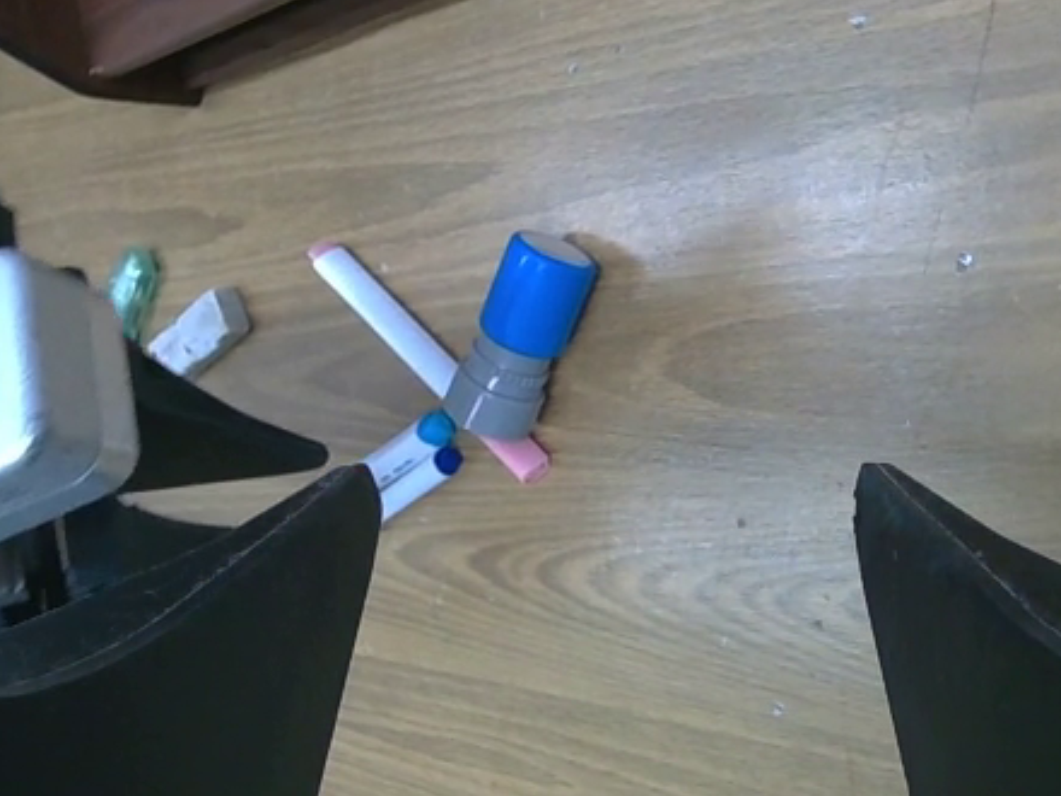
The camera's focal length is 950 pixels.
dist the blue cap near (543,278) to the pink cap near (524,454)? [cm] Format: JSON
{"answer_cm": 6.3}
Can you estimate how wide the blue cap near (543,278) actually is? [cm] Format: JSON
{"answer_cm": 2.7}
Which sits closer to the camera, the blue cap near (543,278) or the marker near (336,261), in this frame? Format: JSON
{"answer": "blue cap"}
